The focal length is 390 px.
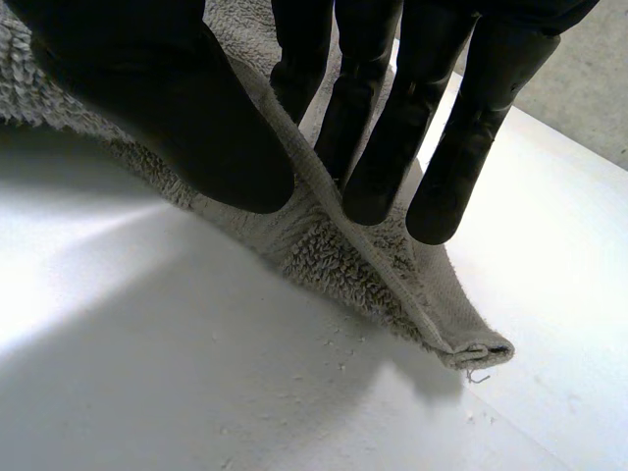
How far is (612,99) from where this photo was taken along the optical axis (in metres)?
0.496

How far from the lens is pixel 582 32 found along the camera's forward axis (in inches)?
19.12

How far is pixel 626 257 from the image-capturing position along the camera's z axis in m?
0.252

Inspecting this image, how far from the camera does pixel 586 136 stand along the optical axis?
1.721 feet

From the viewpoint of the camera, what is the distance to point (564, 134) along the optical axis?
0.534 meters

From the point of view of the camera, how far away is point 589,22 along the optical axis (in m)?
0.479

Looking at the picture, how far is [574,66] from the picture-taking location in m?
0.502

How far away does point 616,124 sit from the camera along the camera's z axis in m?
0.503
